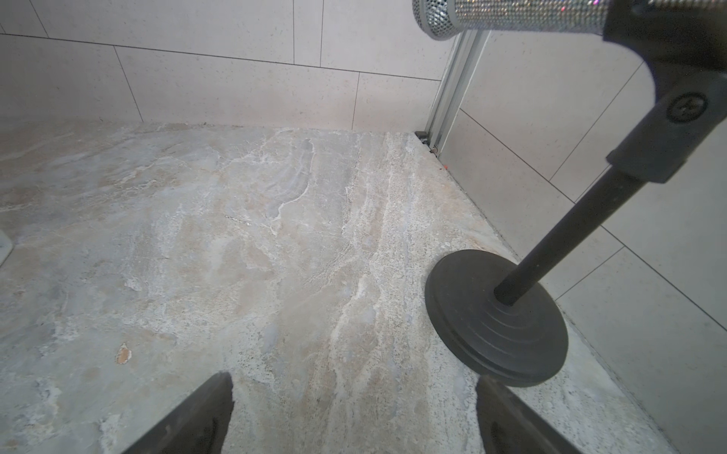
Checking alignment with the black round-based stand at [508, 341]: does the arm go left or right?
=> Right
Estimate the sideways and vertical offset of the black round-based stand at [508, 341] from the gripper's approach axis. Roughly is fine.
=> Right 11 centimeters and down 6 centimeters
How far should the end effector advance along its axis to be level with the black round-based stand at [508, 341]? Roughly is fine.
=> 7 centimeters
